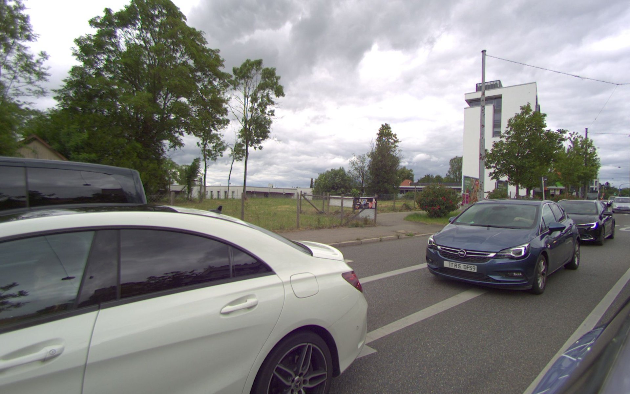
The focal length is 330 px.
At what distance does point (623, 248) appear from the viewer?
946 cm

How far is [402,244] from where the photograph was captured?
9880 mm

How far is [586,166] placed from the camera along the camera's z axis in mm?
42264

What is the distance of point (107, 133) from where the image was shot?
70.0 ft

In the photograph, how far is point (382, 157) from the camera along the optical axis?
59096 millimetres

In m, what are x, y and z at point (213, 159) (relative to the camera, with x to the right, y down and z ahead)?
(-11.76, -3.94, 39.50)

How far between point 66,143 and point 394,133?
5511 centimetres

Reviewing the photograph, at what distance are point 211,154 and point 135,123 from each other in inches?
592

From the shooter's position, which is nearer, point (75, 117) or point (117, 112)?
point (75, 117)

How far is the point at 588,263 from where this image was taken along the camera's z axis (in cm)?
724

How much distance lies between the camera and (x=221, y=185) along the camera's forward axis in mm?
65660

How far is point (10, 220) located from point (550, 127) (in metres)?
31.0

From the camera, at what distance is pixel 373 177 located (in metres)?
58.8

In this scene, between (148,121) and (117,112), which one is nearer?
(117,112)

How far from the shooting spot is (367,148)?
2344 inches

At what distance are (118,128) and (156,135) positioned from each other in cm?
310

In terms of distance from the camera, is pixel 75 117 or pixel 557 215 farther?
pixel 75 117

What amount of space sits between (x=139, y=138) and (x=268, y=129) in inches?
438

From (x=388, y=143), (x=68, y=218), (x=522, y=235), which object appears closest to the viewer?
(x=68, y=218)

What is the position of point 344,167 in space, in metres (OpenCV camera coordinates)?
(5.87, -4.42, 57.65)

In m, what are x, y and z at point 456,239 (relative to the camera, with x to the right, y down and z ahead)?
(2.38, 0.73, 5.31)

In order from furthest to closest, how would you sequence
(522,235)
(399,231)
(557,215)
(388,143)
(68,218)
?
(388,143) → (399,231) → (557,215) → (522,235) → (68,218)

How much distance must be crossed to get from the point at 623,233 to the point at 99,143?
2762cm
